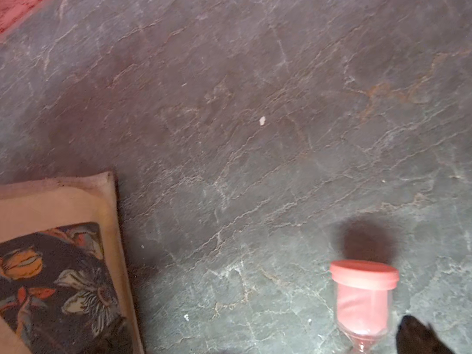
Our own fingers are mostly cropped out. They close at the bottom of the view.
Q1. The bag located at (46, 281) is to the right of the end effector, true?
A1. nope

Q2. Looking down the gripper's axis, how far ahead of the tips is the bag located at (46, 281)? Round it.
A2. 4 inches

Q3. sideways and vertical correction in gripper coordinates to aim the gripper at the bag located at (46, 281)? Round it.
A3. left 6 inches, down 3 inches

